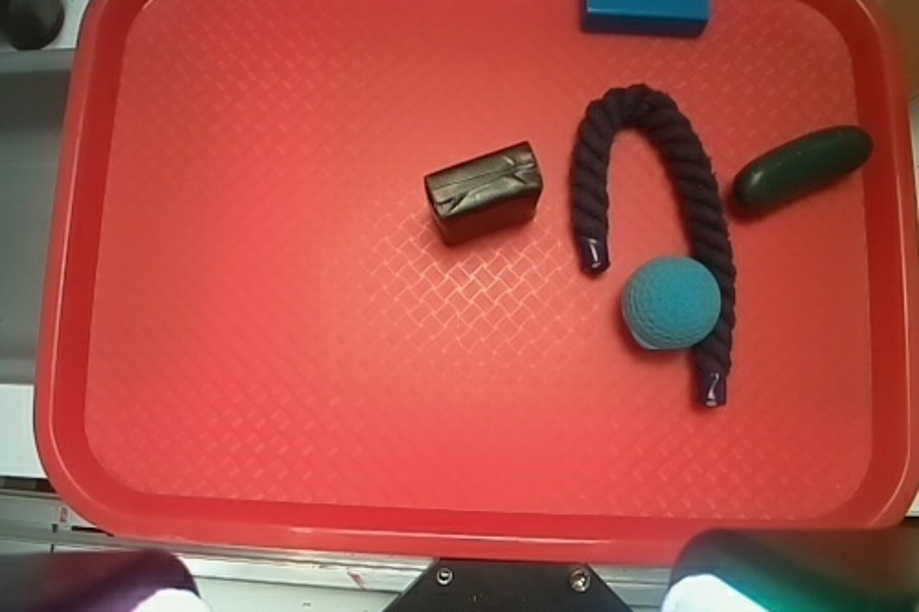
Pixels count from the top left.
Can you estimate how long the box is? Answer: It comes to about 0.049 metres.
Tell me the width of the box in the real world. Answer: Roughly 0.034 metres.
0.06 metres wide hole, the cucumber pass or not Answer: Yes
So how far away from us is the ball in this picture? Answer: 0.254 metres.
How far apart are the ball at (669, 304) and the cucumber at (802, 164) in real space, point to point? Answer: It's about 0.101 metres.
